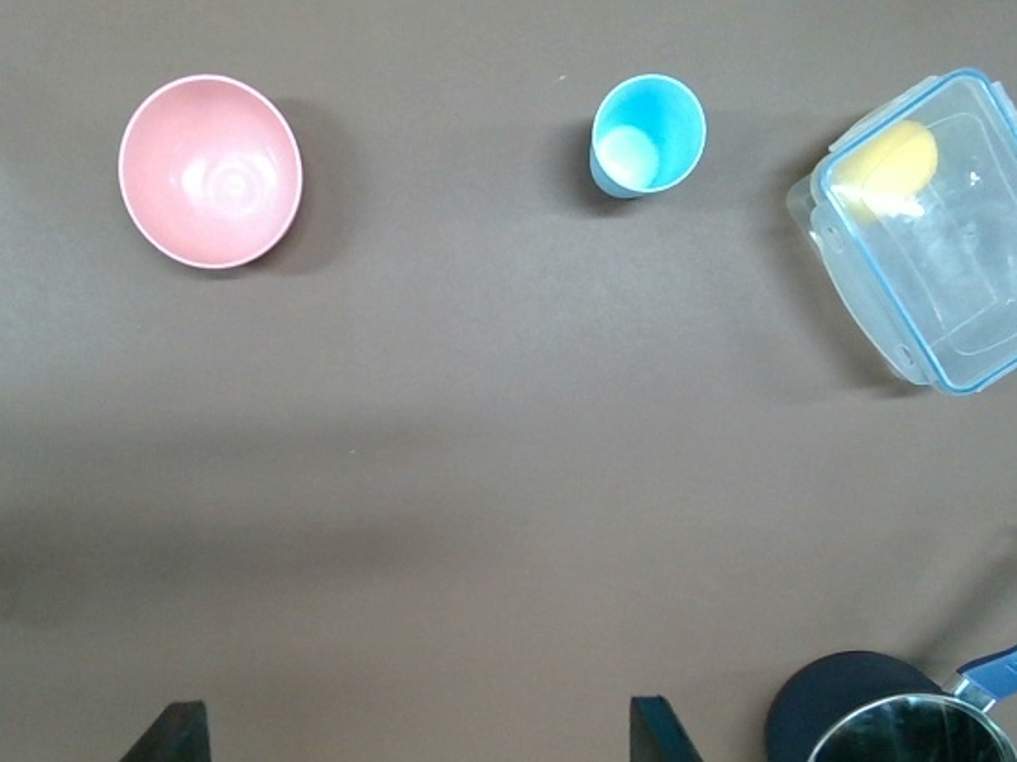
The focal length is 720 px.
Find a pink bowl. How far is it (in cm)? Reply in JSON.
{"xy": [209, 167], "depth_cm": 55.3}
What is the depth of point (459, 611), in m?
0.621
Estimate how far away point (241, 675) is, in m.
0.636
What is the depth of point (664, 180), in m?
0.532
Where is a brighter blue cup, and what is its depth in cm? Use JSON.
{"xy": [648, 124], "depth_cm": 53.7}
